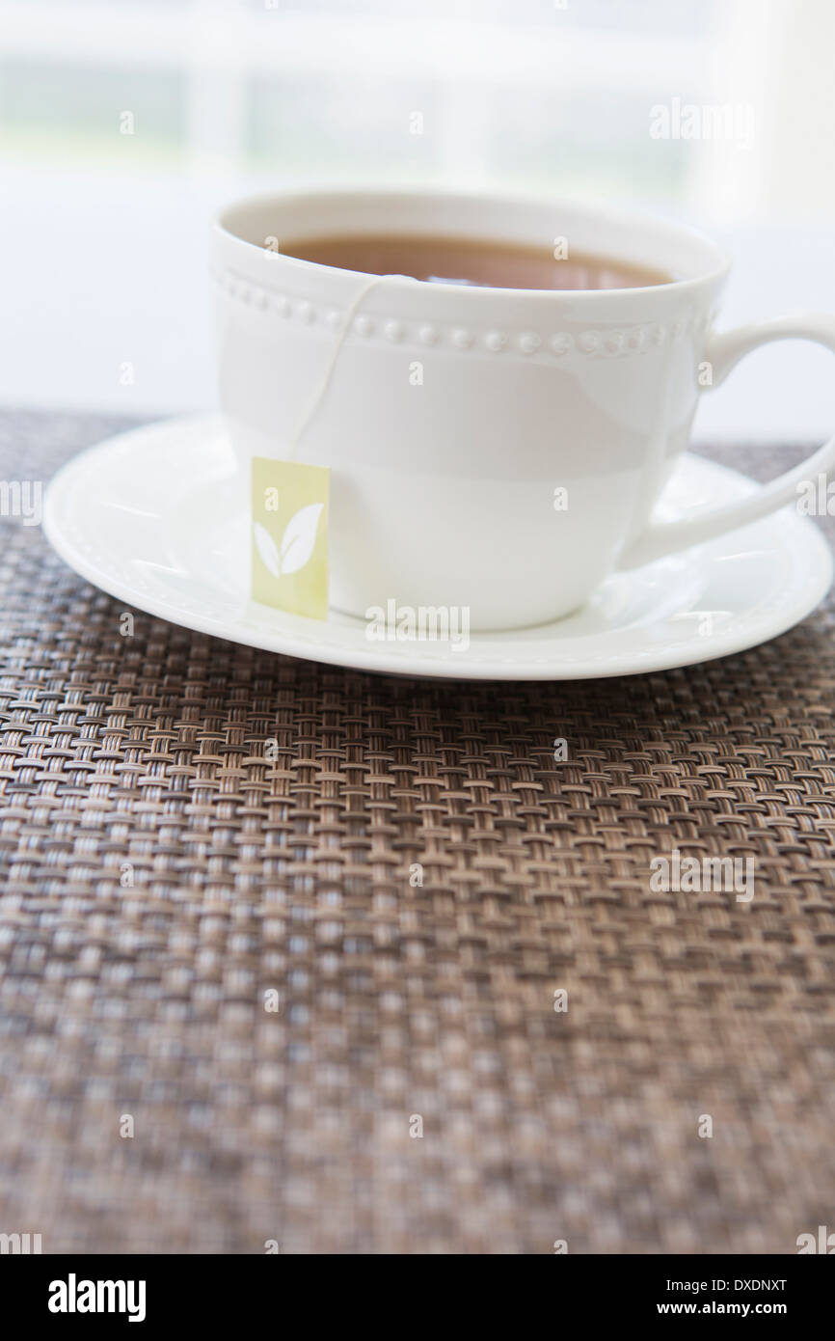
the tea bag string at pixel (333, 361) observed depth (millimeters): 325
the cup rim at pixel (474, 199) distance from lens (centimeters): 39.0
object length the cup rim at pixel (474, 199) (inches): 4.1
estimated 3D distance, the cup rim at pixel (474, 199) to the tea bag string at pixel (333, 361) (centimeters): 8.4
